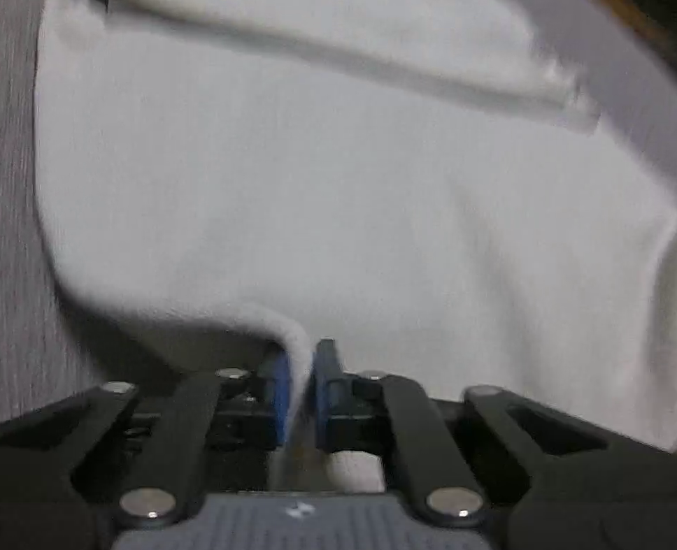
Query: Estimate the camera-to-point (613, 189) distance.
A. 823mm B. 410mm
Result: B
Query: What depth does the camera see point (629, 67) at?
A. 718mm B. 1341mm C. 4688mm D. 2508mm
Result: A
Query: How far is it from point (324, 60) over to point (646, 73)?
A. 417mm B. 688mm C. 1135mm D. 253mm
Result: B
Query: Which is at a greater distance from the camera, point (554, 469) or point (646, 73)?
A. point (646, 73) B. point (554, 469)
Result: A
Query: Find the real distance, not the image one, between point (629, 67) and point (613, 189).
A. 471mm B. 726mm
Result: A
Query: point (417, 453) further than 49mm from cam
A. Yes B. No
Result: A
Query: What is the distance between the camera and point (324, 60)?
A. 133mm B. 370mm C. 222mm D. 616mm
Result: B
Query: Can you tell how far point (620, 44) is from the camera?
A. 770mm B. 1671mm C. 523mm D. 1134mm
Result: A
